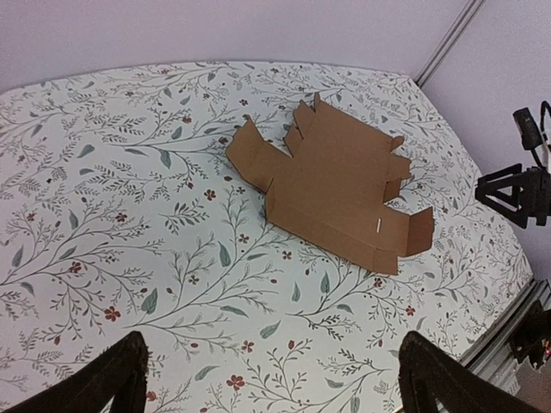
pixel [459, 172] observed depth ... 62.6 centimetres
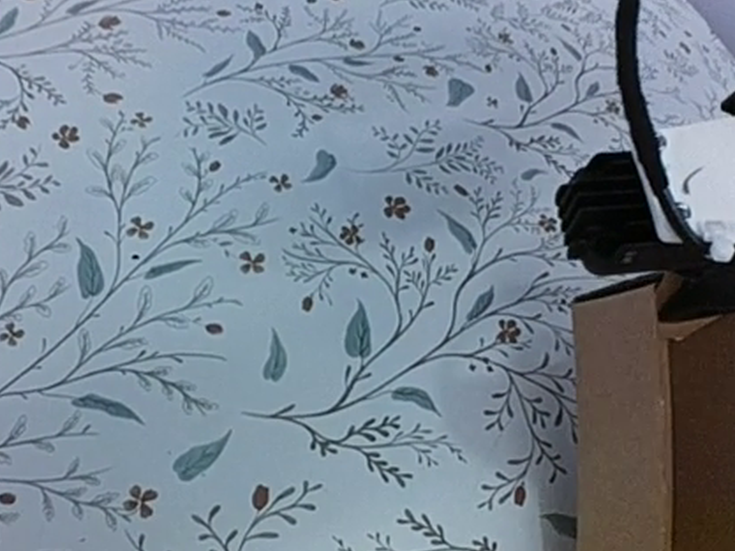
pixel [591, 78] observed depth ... 47.5 centimetres
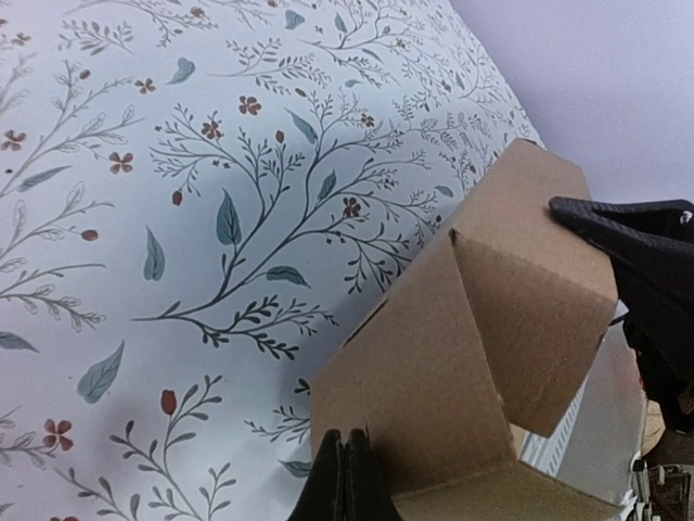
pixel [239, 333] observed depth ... 17.5 centimetres
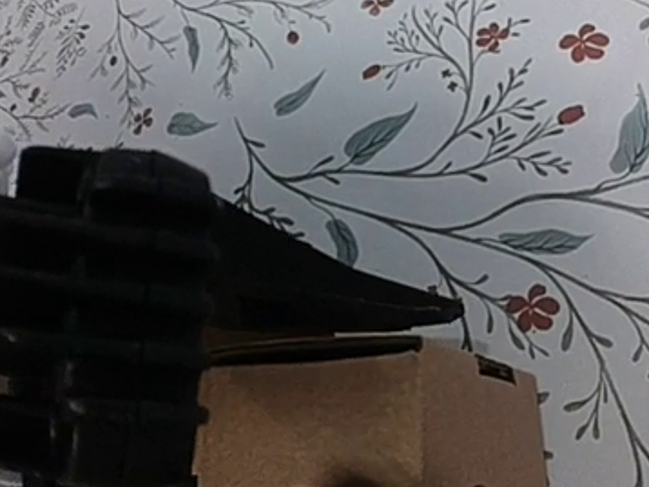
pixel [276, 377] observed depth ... 11.2 centimetres
